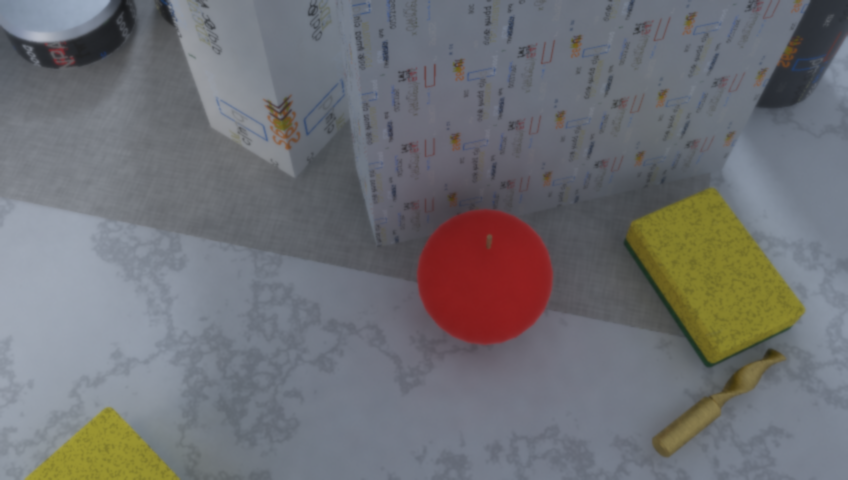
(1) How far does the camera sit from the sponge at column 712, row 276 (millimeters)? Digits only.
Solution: 483
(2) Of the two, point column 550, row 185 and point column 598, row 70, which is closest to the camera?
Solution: point column 598, row 70
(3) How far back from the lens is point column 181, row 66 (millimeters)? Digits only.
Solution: 587
